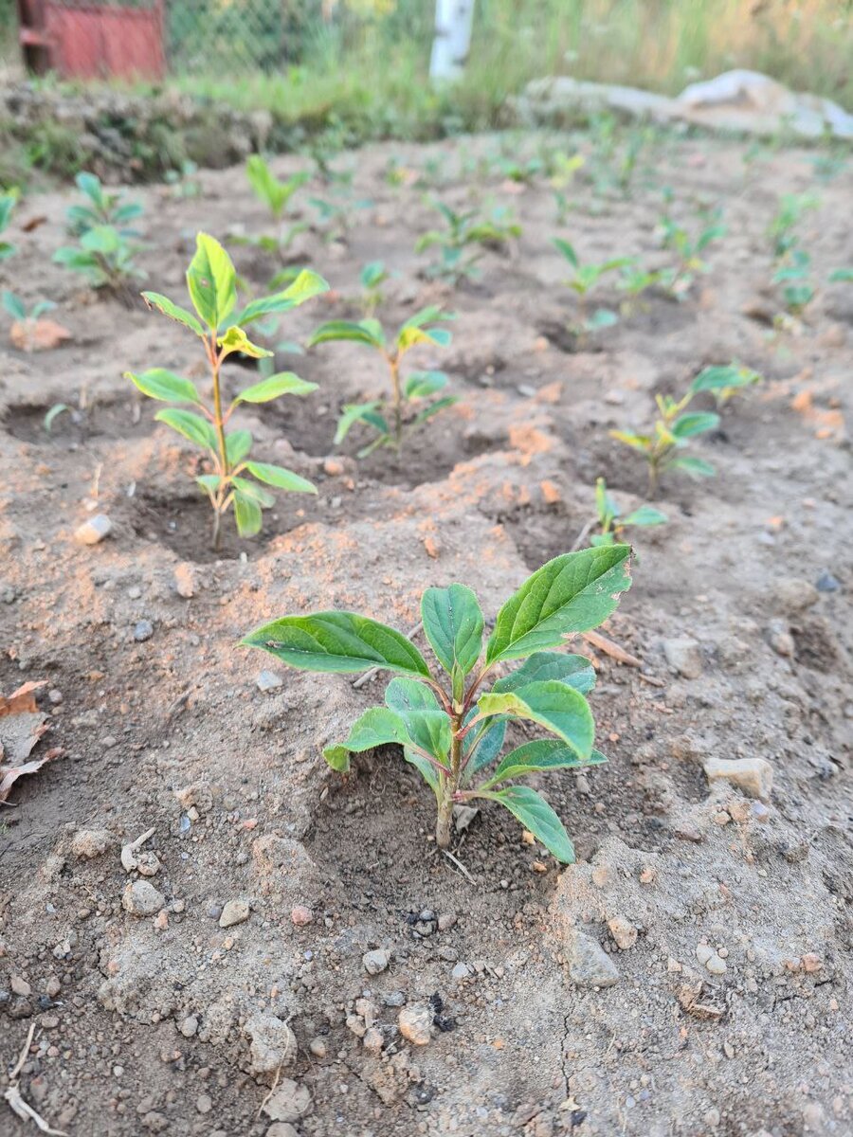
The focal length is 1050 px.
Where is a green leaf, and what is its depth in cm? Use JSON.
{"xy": [337, 643], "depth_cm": 34.0}
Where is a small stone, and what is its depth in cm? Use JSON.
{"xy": [743, 774], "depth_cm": 40.5}
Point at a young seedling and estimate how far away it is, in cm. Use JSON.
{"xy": [461, 688], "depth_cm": 35.1}
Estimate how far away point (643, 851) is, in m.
0.38
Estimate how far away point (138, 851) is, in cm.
36.9
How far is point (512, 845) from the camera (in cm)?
38.5
